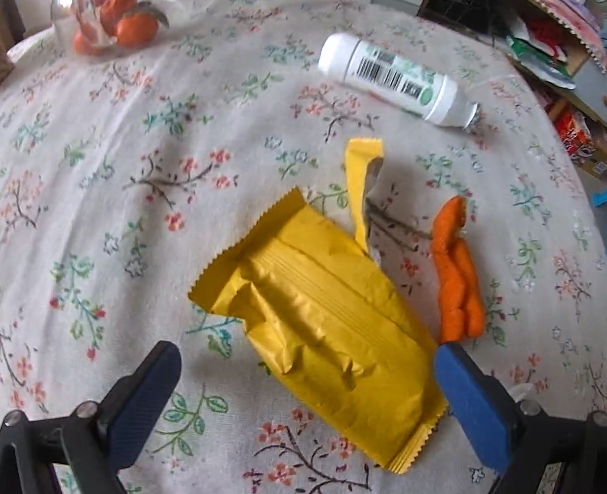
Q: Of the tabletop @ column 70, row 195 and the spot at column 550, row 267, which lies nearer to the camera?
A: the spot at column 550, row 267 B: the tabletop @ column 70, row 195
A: B
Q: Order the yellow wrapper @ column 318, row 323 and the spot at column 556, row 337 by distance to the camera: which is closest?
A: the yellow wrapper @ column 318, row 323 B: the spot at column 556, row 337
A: A
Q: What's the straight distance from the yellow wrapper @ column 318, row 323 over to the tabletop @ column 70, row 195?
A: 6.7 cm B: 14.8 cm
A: B
